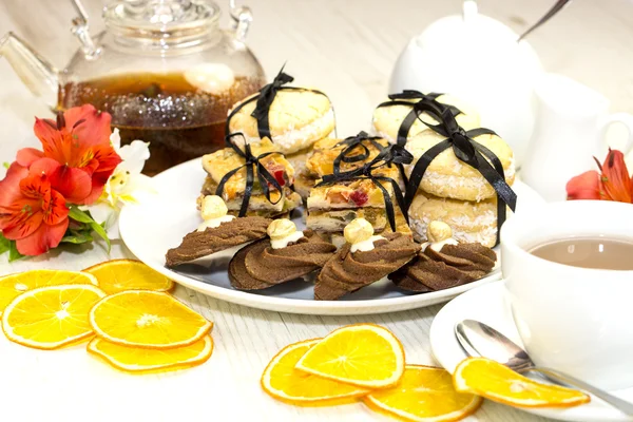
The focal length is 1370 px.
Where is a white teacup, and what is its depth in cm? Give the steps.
Position in the image: (571, 293)
Opposite edges: (548, 205), (598, 386)
Size in pixels = sqrt((598 - 548)^2 + (386 - 205)^2) = 188 px
Real size ≈ 8.7 cm
Distance = focal length * real size / size in pixels = 1370 * 8.7 / 188 = 63.4 cm
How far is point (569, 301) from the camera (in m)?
0.62
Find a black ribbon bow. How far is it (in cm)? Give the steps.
Position in the image: (465, 156)
Opposite edges: (418, 106), (515, 206)
Size in pixels = sqrt((515 - 418)^2 + (206 - 106)^2) = 139 px
Real size ≈ 7.8 cm
Distance = focal length * real size / size in pixels = 1370 * 7.8 / 139 = 76.9 cm
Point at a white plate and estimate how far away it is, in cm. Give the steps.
Position in the image: (293, 295)
Opposite edges: (119, 223), (499, 276)
Size in pixels = sqrt((499 - 119)^2 + (276 - 223)^2) = 384 px
Real size ≈ 21.7 cm
Distance = focal length * real size / size in pixels = 1370 * 21.7 / 384 = 77.4 cm
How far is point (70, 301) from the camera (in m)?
0.74
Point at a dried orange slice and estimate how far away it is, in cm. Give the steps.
Position in the image: (511, 386)
Opposite edges: (455, 371), (587, 402)
Size in pixels = sqrt((587 - 455)^2 + (402 - 371)^2) = 136 px
Real size ≈ 6.1 cm
Distance = focal length * real size / size in pixels = 1370 * 6.1 / 136 = 61.4 cm
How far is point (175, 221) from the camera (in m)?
0.81
